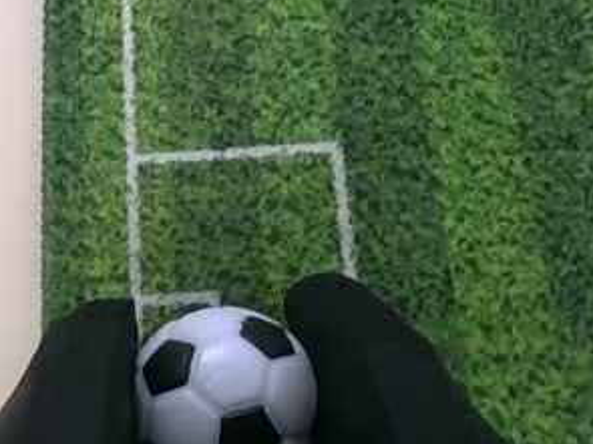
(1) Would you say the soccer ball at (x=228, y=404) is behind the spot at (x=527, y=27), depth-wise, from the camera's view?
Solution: no
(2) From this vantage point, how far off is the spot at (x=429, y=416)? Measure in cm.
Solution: 6.9 cm
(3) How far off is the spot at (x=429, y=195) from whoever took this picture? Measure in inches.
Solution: 4.7 in
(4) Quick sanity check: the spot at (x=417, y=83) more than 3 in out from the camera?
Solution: yes
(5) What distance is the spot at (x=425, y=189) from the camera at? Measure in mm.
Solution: 119 mm
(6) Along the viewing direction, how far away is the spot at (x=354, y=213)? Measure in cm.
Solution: 11.6 cm
